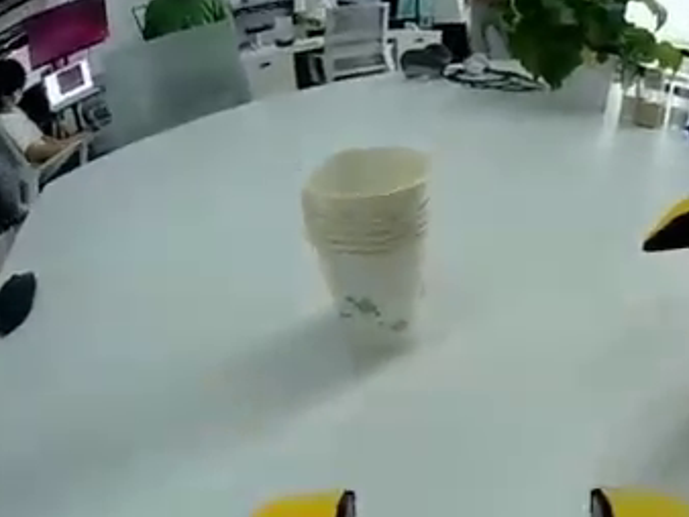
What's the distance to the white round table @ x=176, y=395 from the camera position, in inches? Maybe 10.9 in.
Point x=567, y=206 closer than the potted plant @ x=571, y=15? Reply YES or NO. YES
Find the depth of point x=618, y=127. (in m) Looks like 0.625 m.
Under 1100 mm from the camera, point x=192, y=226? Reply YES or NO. YES
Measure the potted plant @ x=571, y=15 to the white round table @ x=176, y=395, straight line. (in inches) Around 30.5 in, point to point.
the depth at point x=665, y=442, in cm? About 17.4 cm.
